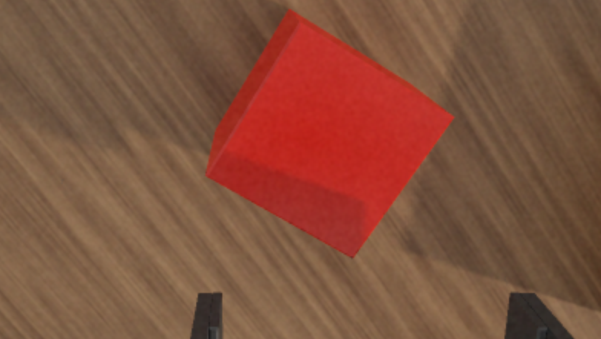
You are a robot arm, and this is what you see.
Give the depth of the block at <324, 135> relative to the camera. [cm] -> 15.1
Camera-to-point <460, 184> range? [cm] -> 20.7
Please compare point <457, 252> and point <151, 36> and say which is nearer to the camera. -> point <151, 36>
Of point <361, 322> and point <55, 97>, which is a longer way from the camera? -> point <361, 322>
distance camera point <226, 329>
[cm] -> 21.9
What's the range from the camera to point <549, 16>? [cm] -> 19.1
